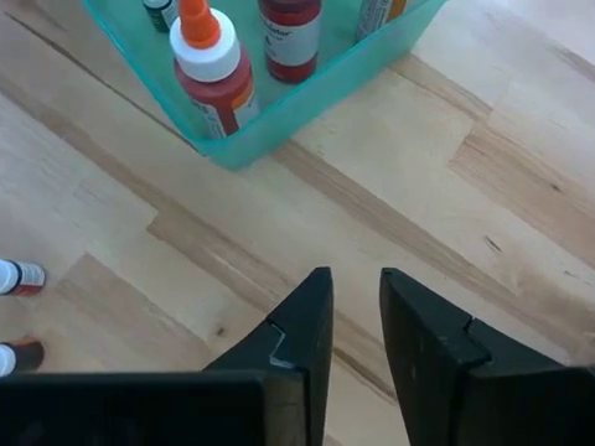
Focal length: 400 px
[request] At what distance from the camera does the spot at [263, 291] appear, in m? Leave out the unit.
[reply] 0.243
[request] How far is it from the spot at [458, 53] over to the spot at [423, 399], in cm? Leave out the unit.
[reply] 26.3
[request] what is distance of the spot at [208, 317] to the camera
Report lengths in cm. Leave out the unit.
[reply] 24.0
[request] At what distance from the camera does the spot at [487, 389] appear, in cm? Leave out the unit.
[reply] 5.4
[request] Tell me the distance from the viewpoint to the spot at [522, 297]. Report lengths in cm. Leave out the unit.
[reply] 24.0
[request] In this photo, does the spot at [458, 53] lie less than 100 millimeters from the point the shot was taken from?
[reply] No
